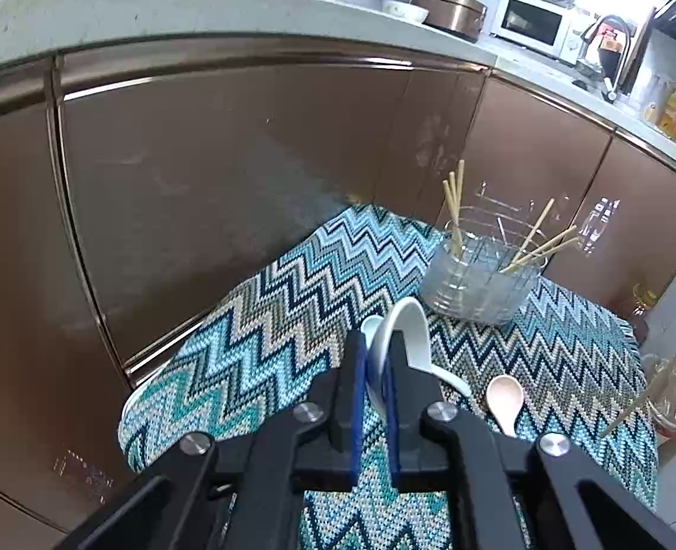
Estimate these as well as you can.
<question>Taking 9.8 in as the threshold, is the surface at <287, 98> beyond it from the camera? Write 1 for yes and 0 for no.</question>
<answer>1</answer>
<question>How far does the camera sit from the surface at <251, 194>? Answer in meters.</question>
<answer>0.418 m</answer>
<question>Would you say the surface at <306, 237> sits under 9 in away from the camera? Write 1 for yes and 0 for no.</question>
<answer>0</answer>
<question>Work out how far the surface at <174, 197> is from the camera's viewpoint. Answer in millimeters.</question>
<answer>323 mm</answer>
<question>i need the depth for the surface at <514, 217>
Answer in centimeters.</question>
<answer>116.3 cm</answer>
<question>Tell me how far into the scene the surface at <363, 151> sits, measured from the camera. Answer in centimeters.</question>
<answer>59.6 cm</answer>
